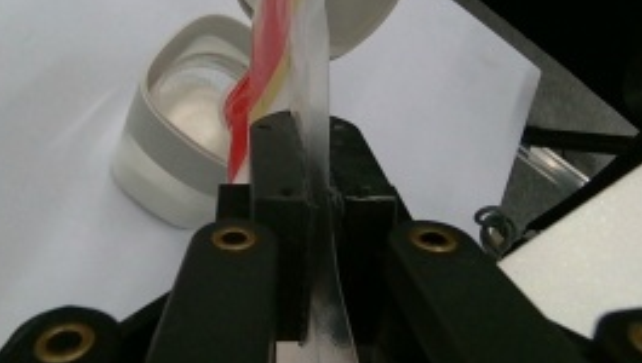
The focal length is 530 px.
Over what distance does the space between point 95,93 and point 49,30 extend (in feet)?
0.17

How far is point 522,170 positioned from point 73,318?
4.711 feet

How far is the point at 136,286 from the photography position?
0.945 feet

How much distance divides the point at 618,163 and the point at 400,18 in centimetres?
23.7

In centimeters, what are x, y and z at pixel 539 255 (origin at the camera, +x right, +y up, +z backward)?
(4.6, -1.6, -12.1)

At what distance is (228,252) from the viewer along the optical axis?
0.07 metres

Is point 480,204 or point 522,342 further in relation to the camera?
point 480,204

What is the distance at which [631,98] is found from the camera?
431mm

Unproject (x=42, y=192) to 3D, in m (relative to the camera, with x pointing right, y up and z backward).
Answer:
(-0.158, -0.007, -0.280)

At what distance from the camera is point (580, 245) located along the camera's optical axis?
122mm

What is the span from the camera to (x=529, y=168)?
1411mm

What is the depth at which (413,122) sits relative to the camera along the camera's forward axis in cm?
42.7

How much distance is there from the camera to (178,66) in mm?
257

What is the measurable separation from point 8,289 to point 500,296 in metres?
0.27

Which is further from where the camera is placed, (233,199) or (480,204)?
(480,204)

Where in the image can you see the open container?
[187,119]

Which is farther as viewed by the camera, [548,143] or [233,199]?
[548,143]

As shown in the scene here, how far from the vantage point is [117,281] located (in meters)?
0.28
